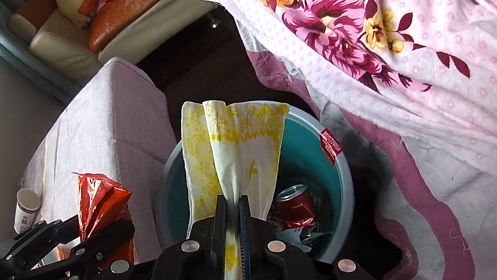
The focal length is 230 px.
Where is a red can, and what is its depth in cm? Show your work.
Location: (296, 205)
Edge pixels: (279, 212), (313, 202)
Apparent size = sqrt((313 - 279)^2 + (212 - 202)^2) = 35 px
Physical size: about 5.4 cm
Distance = focal length * physical size / apparent size = 230 * 5.4 / 35 = 35.5 cm
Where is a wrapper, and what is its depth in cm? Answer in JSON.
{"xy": [102, 203], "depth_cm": 13.1}
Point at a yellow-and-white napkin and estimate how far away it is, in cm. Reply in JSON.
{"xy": [235, 144], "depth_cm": 12.5}
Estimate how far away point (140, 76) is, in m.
0.458
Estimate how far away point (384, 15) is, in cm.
11.7
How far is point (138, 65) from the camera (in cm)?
110.9
